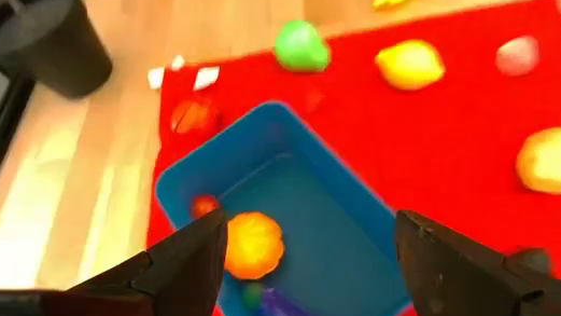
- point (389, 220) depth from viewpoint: 23.7cm
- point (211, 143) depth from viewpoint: 28.1cm
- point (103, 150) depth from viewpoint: 38.8cm
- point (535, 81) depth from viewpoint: 32.1cm
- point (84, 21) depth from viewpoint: 39.7cm
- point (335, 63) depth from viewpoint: 38.4cm
